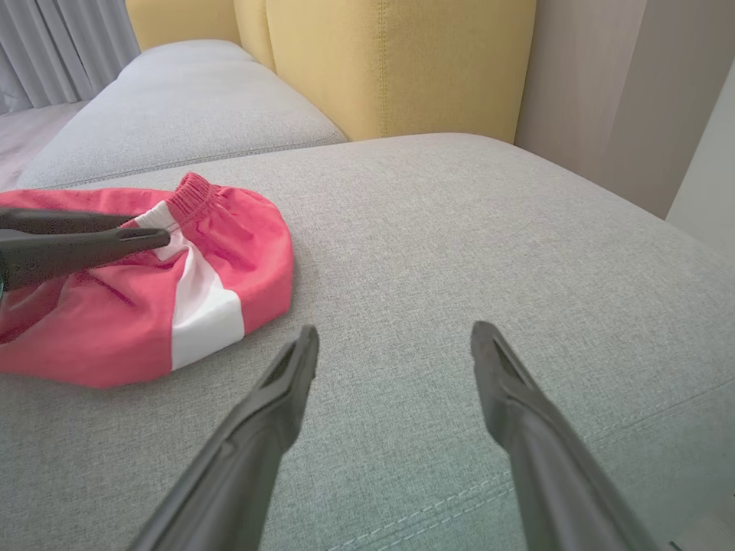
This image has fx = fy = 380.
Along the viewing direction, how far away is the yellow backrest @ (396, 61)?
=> It's about 24.8 in away.
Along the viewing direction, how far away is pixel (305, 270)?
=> It's about 10.8 in away.
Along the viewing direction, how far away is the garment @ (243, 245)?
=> It's about 10.1 in away.
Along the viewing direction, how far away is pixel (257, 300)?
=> It's about 8.8 in away.
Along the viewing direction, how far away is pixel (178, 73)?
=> It's about 47.5 in away.
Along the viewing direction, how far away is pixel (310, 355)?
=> It's about 4.1 in away.
